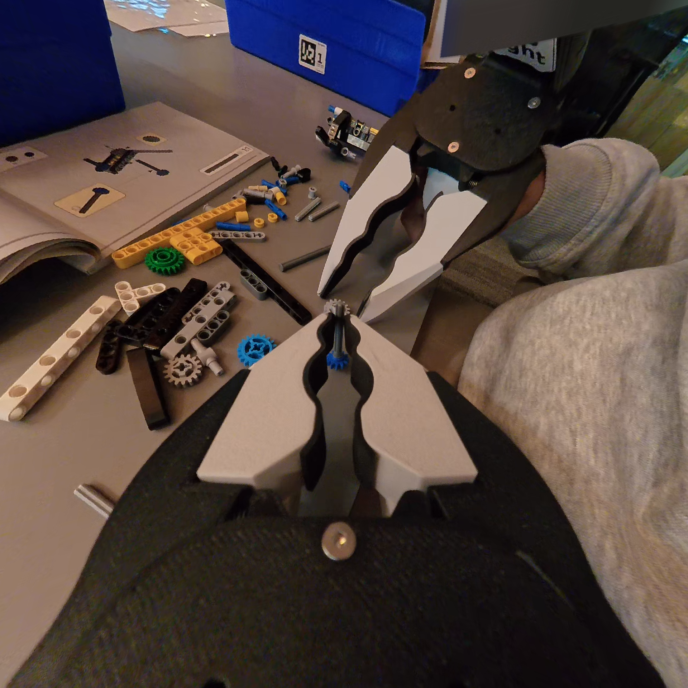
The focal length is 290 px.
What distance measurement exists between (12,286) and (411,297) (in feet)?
0.792

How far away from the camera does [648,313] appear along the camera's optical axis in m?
0.136

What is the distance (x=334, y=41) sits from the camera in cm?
37.0

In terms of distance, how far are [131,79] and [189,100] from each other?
0.062 m

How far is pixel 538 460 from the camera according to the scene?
0.373 feet

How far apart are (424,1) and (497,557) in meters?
0.543

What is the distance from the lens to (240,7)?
1.253 ft

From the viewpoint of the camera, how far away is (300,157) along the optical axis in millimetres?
299

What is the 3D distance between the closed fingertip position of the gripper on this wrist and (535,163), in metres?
0.130

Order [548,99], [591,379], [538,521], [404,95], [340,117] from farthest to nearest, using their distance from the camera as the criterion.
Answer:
[404,95], [340,117], [548,99], [591,379], [538,521]

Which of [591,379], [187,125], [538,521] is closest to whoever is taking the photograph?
[538,521]

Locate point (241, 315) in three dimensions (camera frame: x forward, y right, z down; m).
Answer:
(0.180, -0.064, -0.018)

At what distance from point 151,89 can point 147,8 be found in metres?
0.270

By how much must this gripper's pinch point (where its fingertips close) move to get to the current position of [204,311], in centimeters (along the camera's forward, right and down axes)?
(1.4, -8.1, -0.4)

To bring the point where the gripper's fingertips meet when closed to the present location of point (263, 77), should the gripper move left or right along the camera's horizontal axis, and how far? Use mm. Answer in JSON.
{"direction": "left", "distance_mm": 108}

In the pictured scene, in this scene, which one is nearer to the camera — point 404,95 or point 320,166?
point 320,166

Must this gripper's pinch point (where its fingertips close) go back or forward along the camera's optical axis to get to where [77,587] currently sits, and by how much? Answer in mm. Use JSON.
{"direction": "back", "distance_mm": 103}

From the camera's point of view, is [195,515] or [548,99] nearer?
[195,515]

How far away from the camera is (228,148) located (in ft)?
0.882

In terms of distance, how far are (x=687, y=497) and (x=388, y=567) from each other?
115 mm

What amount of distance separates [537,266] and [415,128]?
0.595ft

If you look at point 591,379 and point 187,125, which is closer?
point 591,379

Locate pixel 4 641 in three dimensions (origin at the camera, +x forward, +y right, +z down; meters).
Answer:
(0.093, -0.109, 0.096)

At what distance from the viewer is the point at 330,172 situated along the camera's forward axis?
0.295 m

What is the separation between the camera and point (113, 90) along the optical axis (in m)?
0.252

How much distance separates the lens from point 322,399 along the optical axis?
0.532ft

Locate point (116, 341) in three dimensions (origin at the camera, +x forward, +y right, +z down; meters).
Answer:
(0.148, -0.117, -0.001)
